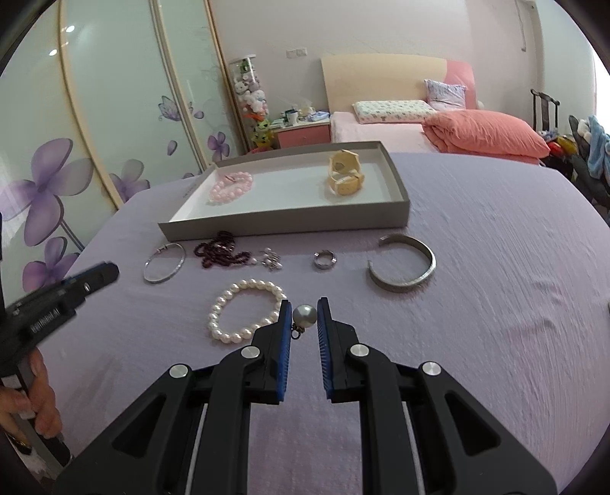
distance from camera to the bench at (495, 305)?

15.1 centimeters.

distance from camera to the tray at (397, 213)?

23.1 centimeters.

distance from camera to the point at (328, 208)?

23.7 centimeters.

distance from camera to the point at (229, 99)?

180.9 centimeters.

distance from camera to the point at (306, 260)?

23.5 centimeters.

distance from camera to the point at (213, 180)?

42.8 centimeters.

